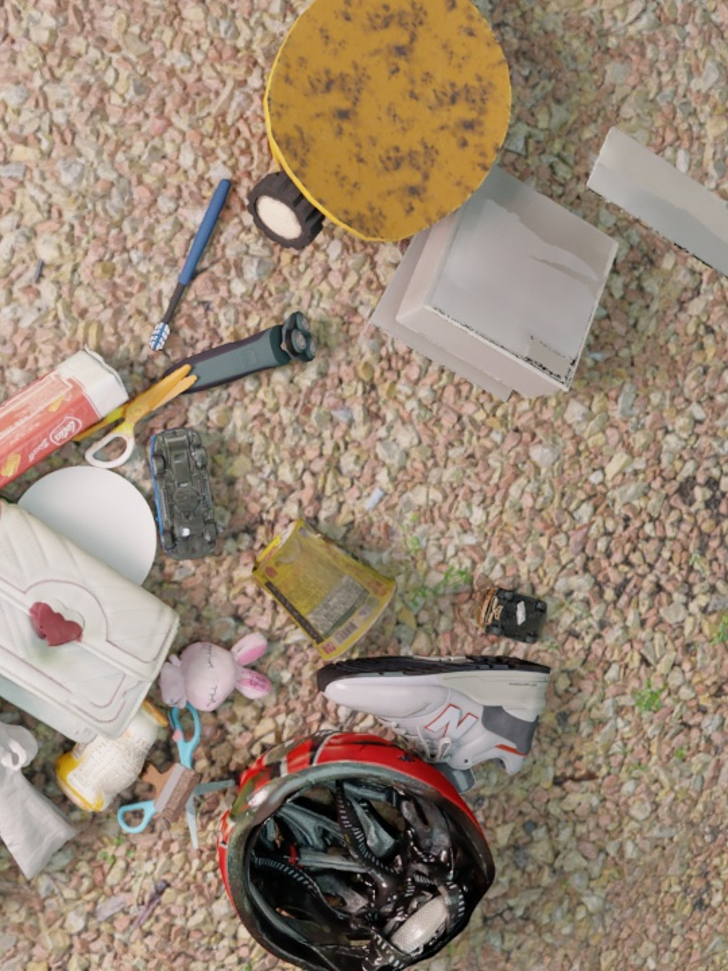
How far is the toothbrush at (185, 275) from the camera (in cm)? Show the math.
Edge pixels: (227, 177), (153, 351)
True size across the line of sight ≈ 16.9 cm
Size in pixels = √((227 − 153)² + (351 − 177)²) = 189 px
Focal length ≈ 1240 px
Distance from the camera = focal length × true size ÷ size in pixels = 1240 × 16.9 ÷ 189 = 110.9 cm
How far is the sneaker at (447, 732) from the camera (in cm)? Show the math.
Edge pixels: (316, 683), (549, 680)
True size across the line of sight ≈ 22.0 cm
Size in pixels = √((549 − 316)² + (683 − 680)²) = 233 px
Distance from the camera = focal length × true size ÷ size in pixels = 1240 × 22.0 ÷ 233 = 117.1 cm
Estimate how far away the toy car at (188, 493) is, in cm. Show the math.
Edge pixels: (173, 428), (194, 559)
True size across the line of sight ≈ 11.9 cm
Size in pixels = √((194 − 173)² + (559 − 428)²) = 133 px
Distance from the camera = focal length × true size ÷ size in pixels = 1240 × 11.9 ÷ 133 = 110.9 cm
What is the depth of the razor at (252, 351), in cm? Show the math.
Edge pixels: (187, 388), (313, 335)
True size across the line of sight ≈ 12.3 cm
Size in pixels = √((313 − 187)² + (388 − 335)²) = 137 px
Distance from the camera = focal length × true size ÷ size in pixels = 1240 × 12.3 ÷ 137 = 111.3 cm
